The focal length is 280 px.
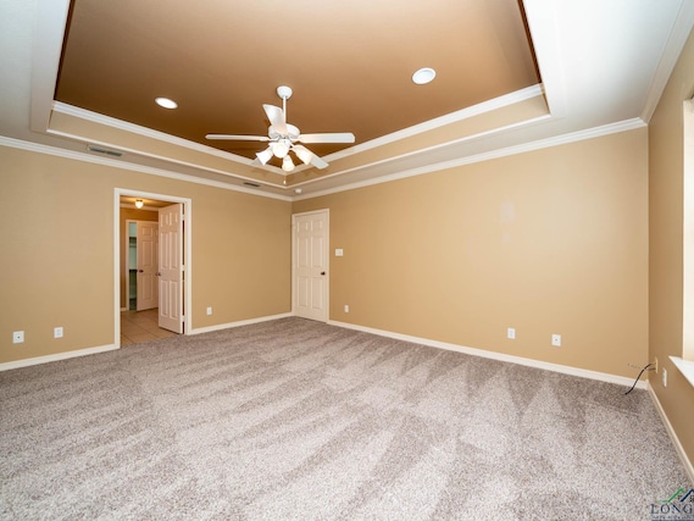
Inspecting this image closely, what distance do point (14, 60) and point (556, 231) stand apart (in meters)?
4.80

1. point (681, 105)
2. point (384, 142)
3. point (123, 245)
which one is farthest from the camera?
point (123, 245)

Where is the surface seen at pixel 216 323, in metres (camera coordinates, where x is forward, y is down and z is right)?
(4.73, 1.09, -2.24)

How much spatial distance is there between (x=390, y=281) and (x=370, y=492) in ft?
10.2

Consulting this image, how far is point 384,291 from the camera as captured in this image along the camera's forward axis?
4.49 meters

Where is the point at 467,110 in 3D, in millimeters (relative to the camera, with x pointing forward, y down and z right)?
(3035, -1627, 1304)

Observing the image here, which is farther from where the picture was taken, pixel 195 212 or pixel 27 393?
pixel 195 212

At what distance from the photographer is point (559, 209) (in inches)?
119

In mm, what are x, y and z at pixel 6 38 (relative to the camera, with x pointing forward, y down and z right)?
(1693, -1372, -2108)

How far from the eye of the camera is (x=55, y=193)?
10.9 ft

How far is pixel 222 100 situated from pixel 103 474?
3168 mm

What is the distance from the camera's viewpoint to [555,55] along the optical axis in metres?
1.85

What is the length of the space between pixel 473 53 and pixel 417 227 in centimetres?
221

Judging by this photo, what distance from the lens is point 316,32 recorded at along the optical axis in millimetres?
2039

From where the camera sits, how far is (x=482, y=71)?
8.04 ft

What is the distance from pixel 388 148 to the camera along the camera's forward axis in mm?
3725

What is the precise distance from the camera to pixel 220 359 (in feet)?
11.1

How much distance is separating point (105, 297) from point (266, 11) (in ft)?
12.9

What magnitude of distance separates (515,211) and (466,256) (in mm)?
761

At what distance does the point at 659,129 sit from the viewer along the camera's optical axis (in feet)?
7.60

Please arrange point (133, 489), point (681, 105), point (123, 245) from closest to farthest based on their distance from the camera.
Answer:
point (133, 489) < point (681, 105) < point (123, 245)

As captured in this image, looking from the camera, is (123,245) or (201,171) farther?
(123,245)

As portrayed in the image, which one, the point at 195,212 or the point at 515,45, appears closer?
the point at 515,45
